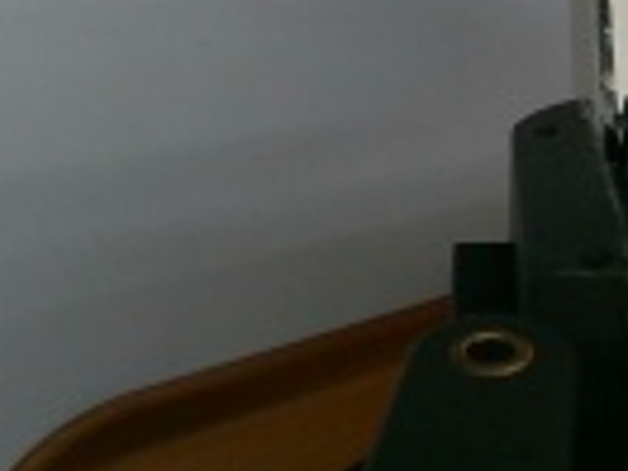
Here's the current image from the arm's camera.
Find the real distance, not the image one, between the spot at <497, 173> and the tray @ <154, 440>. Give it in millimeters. 94
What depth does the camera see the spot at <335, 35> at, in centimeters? 22.6
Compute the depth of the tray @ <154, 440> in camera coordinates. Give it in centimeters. 17.5
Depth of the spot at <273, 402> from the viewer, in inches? 7.3
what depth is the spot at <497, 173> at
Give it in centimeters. 22.6
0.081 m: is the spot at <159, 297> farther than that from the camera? Yes.
